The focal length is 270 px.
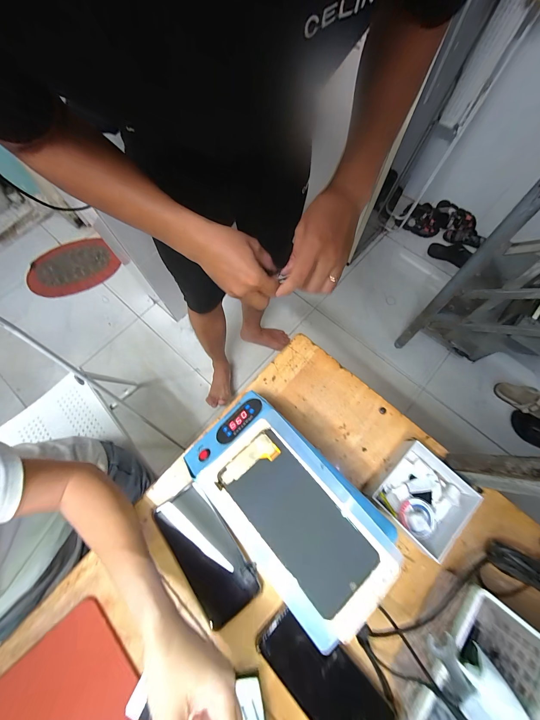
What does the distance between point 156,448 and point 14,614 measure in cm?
65.5

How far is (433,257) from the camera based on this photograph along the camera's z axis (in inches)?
52.06

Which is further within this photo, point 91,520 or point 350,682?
point 350,682

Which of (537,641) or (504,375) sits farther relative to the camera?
(504,375)

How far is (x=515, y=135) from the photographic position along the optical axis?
1048mm

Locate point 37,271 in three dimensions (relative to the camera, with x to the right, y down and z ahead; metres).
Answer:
(-1.093, -0.416, 1.254)

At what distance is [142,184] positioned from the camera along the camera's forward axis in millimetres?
331

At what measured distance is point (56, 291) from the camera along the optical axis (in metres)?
1.254

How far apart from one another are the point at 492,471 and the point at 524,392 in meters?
1.118

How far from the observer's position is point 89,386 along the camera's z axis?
2.313ft

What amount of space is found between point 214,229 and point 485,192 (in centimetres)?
144.6

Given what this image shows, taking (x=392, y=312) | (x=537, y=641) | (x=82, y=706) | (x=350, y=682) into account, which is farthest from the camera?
(x=392, y=312)

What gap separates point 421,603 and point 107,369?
1236 millimetres

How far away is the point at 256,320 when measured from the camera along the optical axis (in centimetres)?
107.2

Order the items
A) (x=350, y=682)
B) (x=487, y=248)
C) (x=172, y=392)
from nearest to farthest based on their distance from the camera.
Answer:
(x=350, y=682)
(x=487, y=248)
(x=172, y=392)

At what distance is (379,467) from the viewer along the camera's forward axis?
39.8cm

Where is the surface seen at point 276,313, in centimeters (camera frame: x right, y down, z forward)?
(3.0, -21.0, 120.8)

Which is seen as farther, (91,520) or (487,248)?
(487,248)

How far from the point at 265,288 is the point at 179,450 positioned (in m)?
0.959

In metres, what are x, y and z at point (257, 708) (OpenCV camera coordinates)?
(-0.015, 0.402, 0.308)

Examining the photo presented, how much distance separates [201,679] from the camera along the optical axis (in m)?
0.234

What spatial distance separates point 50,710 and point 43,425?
1.875 feet

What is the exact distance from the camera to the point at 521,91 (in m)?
0.995
